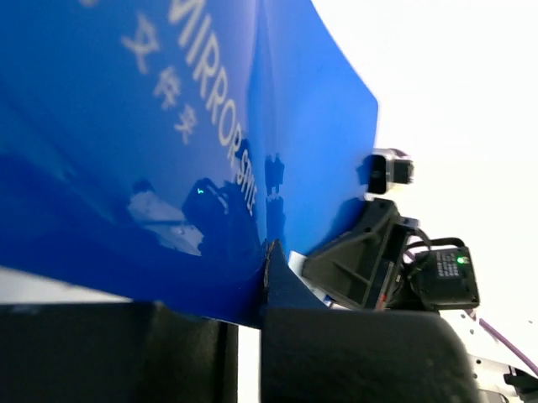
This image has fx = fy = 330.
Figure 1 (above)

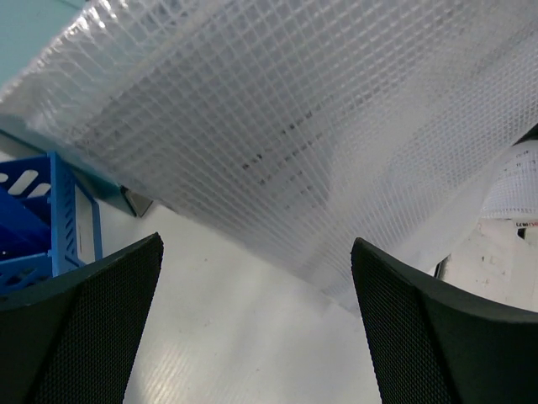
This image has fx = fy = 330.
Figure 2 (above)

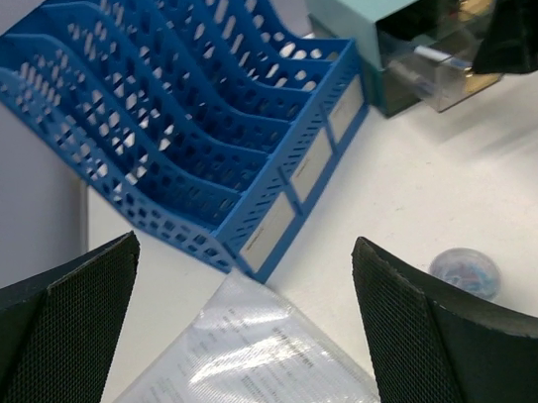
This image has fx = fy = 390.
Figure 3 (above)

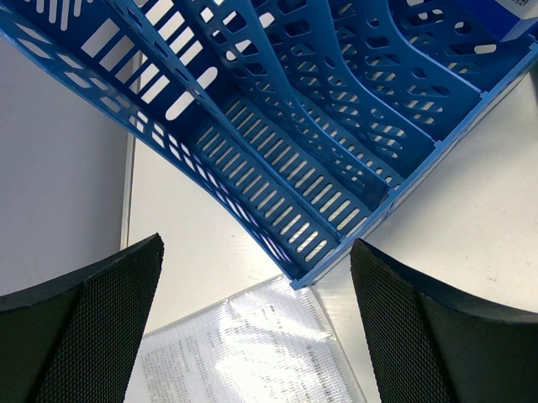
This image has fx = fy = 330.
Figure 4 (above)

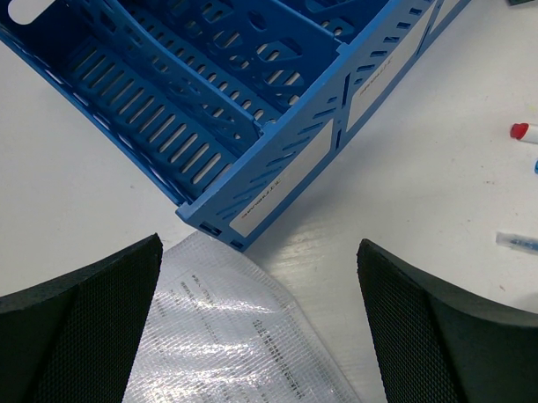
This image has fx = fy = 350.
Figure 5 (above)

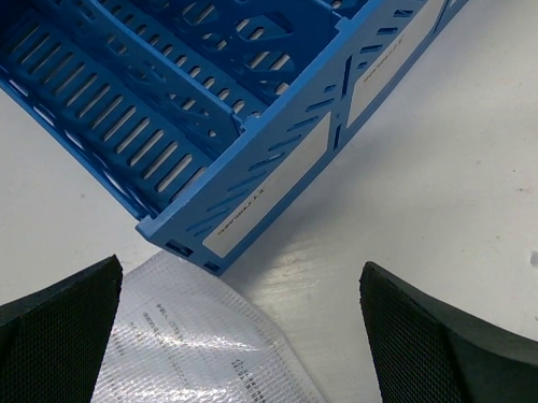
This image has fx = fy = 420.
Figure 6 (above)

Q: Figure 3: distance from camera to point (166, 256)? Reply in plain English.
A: The scene depth at point (166, 256) is 0.546 meters.
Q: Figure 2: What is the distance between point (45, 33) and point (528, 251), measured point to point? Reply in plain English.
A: Measured in 3D, the distance from point (45, 33) to point (528, 251) is 0.690 meters.
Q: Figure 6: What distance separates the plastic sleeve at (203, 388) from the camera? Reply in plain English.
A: The z-distance from the camera to the plastic sleeve at (203, 388) is 0.240 meters.
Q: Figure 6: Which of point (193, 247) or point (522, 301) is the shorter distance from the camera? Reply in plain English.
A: Looking at point (193, 247) and point (522, 301), what sits nearer the lens is point (193, 247).
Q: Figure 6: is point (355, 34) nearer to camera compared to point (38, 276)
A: Yes.
